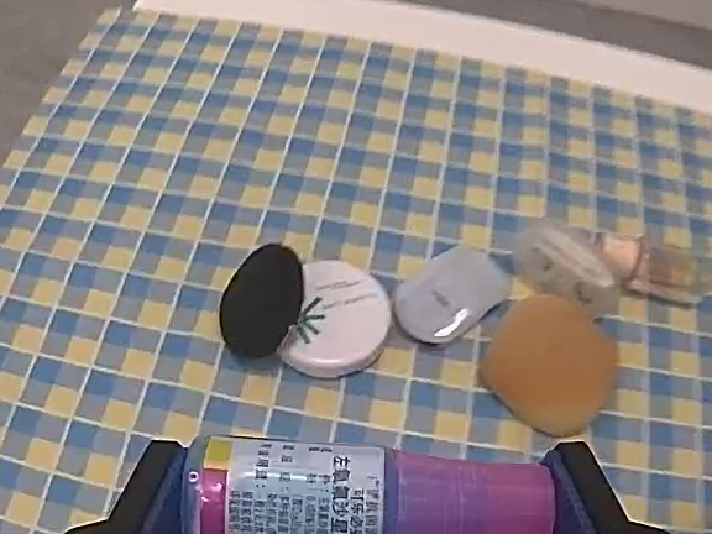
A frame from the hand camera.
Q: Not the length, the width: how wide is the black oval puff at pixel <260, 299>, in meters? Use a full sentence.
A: The physical width of the black oval puff at pixel <260, 299> comes out to 0.054 meters.
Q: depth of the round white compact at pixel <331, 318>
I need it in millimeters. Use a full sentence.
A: From the viewpoint of this photo, the round white compact at pixel <331, 318> is 348 millimeters away.
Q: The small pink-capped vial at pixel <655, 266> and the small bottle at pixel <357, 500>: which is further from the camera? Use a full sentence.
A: Checking the small pink-capped vial at pixel <655, 266> against the small bottle at pixel <357, 500>, the farther from the camera turns out to be the small pink-capped vial.
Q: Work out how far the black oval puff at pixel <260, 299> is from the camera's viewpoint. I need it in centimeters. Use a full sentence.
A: The z-distance from the camera to the black oval puff at pixel <260, 299> is 33.6 centimeters.
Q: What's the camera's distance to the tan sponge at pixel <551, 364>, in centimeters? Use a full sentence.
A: Looking through the camera, the tan sponge at pixel <551, 364> is about 34.1 centimeters away.
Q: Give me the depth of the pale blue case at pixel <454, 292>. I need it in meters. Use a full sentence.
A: From the viewpoint of this photo, the pale blue case at pixel <454, 292> is 0.367 meters away.
